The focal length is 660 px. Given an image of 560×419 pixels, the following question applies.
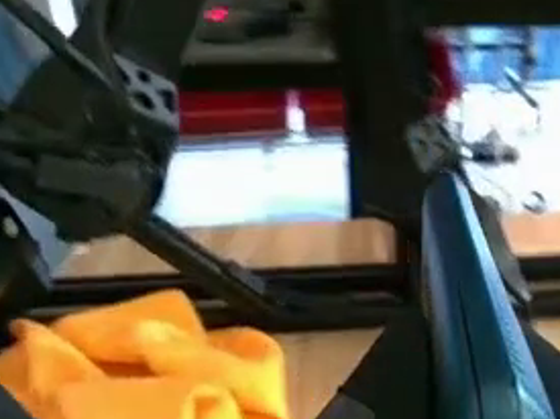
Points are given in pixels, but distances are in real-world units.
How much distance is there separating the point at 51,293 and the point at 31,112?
366 millimetres

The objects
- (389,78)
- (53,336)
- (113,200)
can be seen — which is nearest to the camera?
(113,200)

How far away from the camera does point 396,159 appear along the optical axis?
0.46m

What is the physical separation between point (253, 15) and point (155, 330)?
2.017 ft

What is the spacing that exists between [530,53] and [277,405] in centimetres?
310.6

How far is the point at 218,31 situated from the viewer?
0.97 meters

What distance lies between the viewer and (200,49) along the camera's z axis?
3.108 feet

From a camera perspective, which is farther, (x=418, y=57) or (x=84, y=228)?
(x=418, y=57)

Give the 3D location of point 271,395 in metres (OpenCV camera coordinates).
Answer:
(-0.004, 0.132, 0.474)

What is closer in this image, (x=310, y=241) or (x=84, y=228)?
(x=84, y=228)

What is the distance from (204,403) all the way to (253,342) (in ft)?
0.28

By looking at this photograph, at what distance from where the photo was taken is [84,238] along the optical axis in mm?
317

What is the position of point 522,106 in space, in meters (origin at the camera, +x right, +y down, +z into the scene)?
(1.169, -0.501, 3.053)

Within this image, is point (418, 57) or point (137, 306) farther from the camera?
point (137, 306)

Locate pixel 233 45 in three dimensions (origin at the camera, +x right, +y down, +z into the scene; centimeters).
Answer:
(-5.9, -22.6, 94.7)

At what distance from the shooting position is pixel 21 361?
1.665 feet

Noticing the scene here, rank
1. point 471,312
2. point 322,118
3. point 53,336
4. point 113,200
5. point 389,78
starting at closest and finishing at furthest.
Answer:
point 471,312 → point 113,200 → point 389,78 → point 53,336 → point 322,118

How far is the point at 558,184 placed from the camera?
98.25 inches

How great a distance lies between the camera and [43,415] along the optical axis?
48.1 centimetres

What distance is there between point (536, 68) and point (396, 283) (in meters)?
3.04

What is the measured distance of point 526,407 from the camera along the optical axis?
6.4 centimetres

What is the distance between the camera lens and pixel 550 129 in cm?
295.5

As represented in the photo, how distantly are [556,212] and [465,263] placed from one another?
0.64m
